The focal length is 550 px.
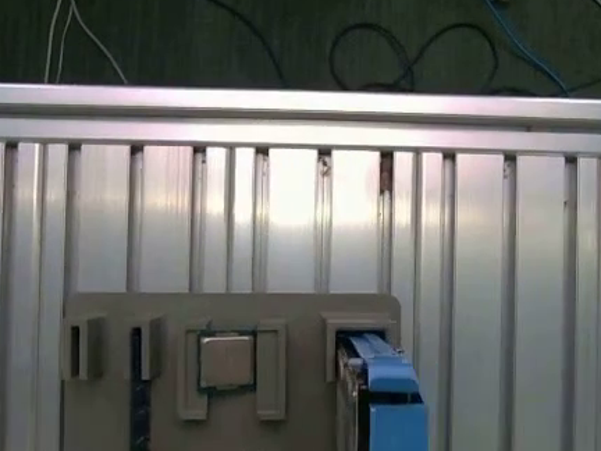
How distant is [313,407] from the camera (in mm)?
333

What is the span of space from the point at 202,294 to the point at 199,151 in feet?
0.309

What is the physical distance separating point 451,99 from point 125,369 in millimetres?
266

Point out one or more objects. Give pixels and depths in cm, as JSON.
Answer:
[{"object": "disk", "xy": [393, 418], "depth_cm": 18.6}, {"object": "chip", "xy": [227, 361], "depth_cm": 32.9}]

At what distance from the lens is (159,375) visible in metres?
0.336

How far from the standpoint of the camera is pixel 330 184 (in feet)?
1.192

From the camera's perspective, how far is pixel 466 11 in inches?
48.78

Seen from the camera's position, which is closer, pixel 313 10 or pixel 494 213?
pixel 494 213

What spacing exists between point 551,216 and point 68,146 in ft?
1.035

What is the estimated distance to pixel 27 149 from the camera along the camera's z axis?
362mm

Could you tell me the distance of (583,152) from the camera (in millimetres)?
354

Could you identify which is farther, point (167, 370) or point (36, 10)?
point (36, 10)

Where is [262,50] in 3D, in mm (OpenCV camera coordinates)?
(-83, -382, 1243)

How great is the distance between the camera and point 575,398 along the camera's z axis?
1.119ft

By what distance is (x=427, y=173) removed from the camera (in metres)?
0.356

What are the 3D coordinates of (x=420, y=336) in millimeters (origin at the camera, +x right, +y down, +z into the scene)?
(77, 71, 346)

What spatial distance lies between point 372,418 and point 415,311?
0.564 feet

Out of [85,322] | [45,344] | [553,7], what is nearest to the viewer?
[85,322]
